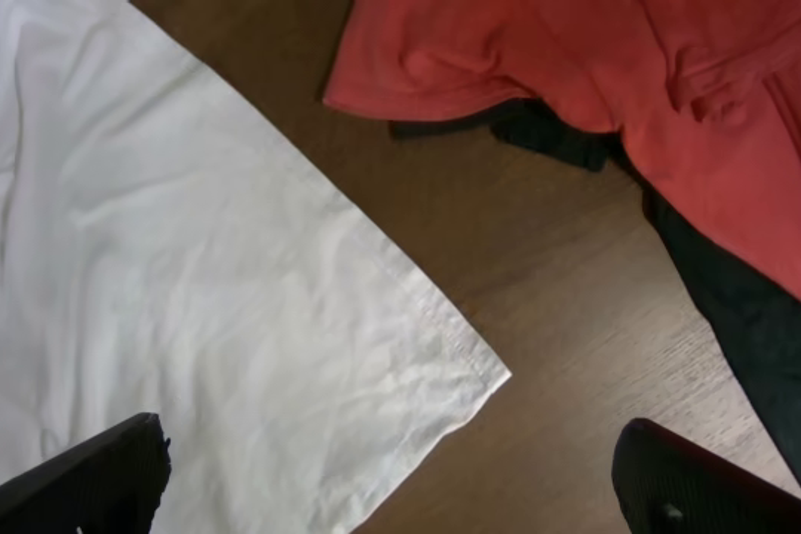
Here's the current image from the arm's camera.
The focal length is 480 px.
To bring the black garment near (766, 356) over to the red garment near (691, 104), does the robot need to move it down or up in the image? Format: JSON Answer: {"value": "up"}
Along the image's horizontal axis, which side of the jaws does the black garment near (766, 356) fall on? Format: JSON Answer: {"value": "right"}
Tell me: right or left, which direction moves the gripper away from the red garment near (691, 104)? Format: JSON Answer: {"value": "left"}
